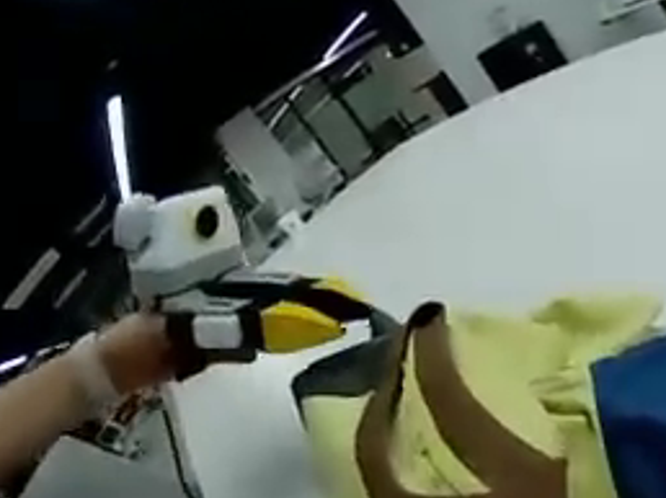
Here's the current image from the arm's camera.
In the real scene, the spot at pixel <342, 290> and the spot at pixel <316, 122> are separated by 571 centimeters, point to point.
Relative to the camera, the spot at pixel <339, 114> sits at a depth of 579 centimeters.
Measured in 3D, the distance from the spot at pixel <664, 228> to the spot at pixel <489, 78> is 304 centimeters.
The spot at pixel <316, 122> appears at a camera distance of 587 centimeters.
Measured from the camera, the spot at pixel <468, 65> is 317 centimeters away.
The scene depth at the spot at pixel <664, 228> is 29 centimeters.
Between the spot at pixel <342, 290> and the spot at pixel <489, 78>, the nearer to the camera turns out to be the spot at pixel <342, 290>.
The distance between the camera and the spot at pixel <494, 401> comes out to 17 centimeters.
